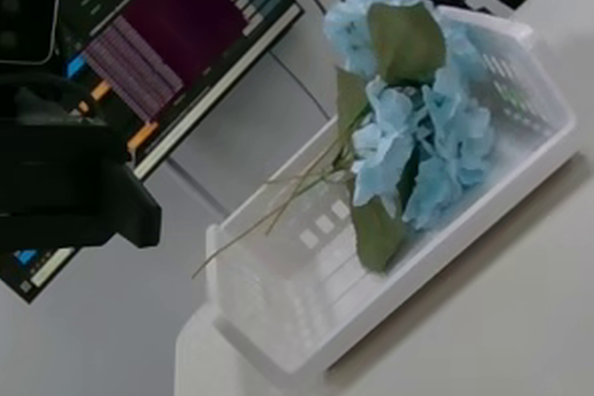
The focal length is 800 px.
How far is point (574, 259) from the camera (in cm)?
58.9
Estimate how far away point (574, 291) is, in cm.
56.3
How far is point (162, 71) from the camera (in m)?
2.065
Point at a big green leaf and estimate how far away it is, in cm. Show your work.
Position in the image: (401, 45)
Endpoints: (372, 44), (443, 44)
Size in the image = 443 − 372 = 71 px
Actual size ≈ 6.4 cm
Depth = focal length × actual size ÷ size in the image = 800 × 6.4 ÷ 71 = 72.1 cm
